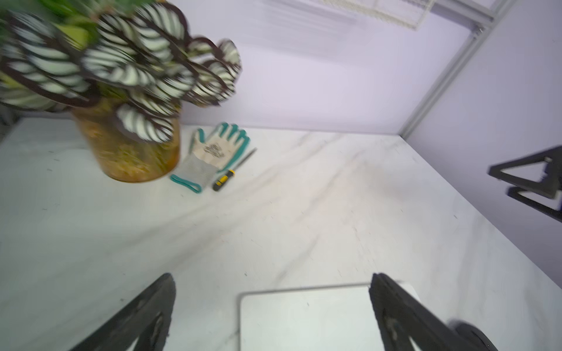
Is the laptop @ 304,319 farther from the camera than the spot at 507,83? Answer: No
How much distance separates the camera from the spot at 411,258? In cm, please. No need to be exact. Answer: ~40 cm
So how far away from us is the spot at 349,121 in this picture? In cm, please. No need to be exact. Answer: ~72 cm
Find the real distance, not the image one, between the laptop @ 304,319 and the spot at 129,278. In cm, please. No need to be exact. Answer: ~24 cm
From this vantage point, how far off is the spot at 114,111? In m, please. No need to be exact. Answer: ~0.23 m
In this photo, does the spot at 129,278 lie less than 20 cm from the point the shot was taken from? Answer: No
